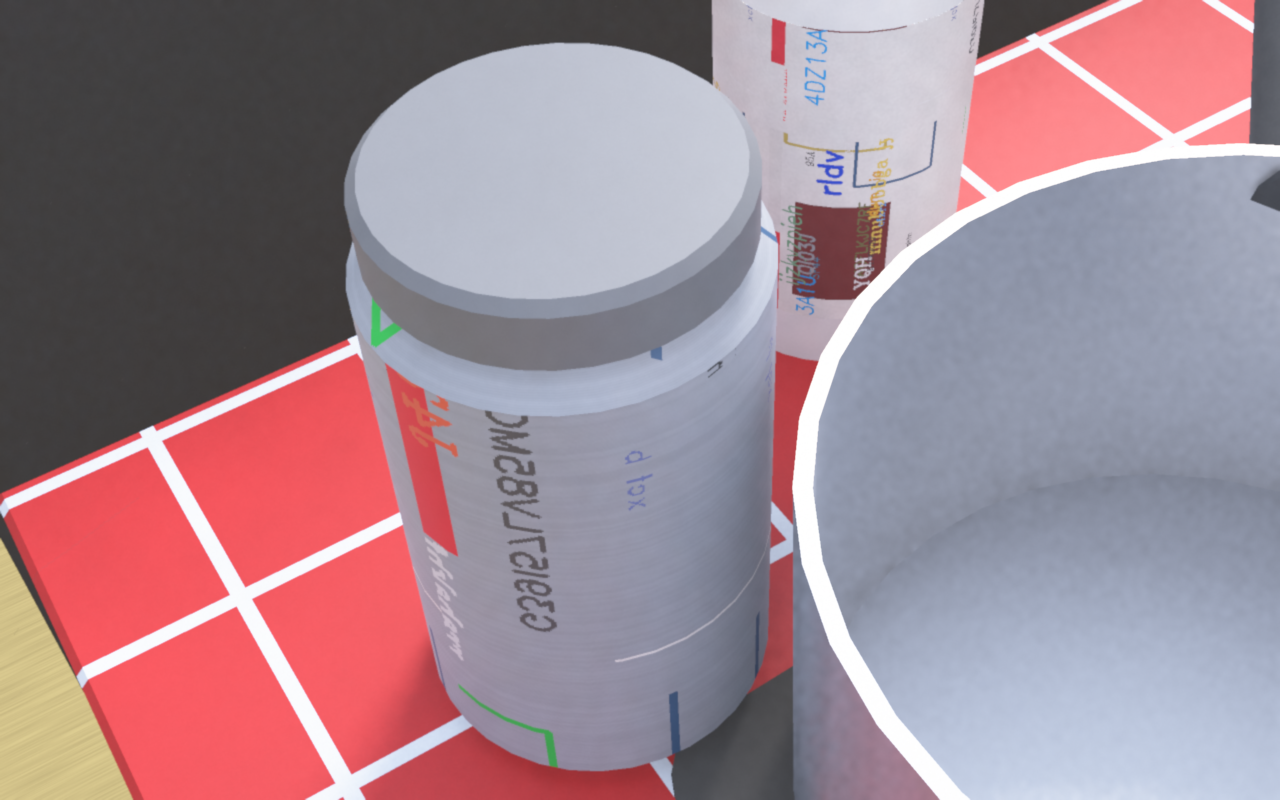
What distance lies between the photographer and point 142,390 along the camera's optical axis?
59.2 centimetres

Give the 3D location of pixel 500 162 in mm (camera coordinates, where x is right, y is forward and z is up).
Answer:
(-22, 260, 37)

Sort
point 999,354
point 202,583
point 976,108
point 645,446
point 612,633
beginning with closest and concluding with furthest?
1. point 645,446
2. point 612,633
3. point 999,354
4. point 202,583
5. point 976,108

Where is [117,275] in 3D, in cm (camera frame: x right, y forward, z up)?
(-17.5, 55.4, 4.2)

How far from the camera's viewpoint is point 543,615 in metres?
0.290

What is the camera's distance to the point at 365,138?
0.872ft

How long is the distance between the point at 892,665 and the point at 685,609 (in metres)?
0.068

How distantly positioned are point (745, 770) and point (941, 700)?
1.68 inches

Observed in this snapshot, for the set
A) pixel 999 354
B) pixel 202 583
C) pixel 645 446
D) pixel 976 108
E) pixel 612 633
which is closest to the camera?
pixel 645 446

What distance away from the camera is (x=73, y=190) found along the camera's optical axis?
20.65 inches

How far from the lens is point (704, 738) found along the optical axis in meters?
0.340

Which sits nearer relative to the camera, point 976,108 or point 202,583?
point 202,583

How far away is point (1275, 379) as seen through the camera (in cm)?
34.9

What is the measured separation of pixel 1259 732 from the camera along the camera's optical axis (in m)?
0.331

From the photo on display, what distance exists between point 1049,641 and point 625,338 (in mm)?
148

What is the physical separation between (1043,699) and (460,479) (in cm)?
14.0

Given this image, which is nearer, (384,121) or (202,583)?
(384,121)

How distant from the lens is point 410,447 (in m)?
0.272

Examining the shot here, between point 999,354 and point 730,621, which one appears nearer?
point 730,621

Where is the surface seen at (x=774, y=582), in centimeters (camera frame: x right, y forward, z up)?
(3.0, 36.7, -4.0)

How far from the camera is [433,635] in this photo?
32.7 cm

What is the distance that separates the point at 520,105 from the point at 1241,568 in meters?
0.193

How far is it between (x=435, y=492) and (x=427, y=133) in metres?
0.059
